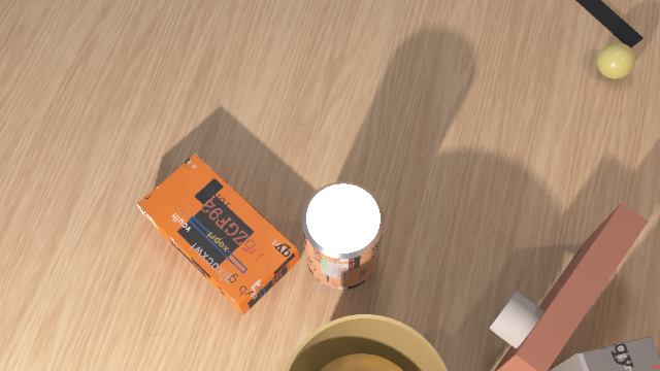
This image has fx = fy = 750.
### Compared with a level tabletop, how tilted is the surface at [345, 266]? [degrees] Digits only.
90

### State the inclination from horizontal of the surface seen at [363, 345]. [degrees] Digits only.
80

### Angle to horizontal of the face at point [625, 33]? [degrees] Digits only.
1

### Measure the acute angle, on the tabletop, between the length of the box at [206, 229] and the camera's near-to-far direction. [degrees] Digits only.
45

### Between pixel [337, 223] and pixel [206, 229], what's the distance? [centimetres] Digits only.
15

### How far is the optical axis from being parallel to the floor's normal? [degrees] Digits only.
23

